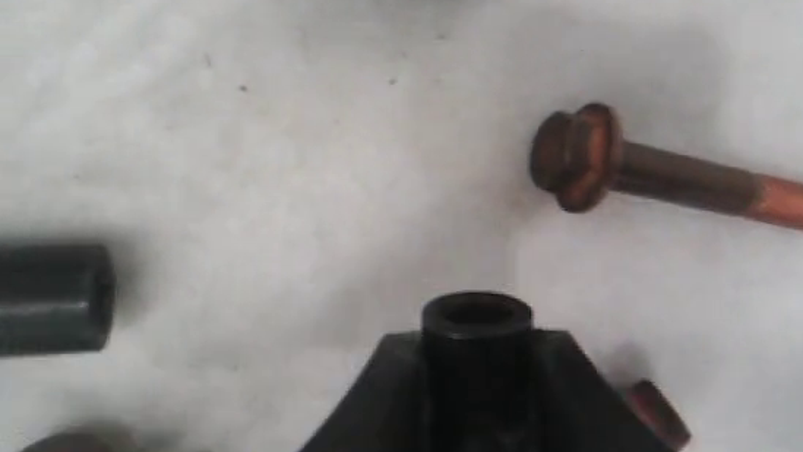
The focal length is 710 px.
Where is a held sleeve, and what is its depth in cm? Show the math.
Pixel: (479, 448)
Opposite edges: (430, 413), (533, 411)
Size in pixels = √((533 − 430)² + (413 − 411)²) = 103 px
True size ≈ 1.5 cm
Depth = focal length × true size / size in pixels = 710 × 1.5 / 103 = 10.3 cm
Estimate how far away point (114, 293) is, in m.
0.11
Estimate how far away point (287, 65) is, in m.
0.11
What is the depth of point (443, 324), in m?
0.11
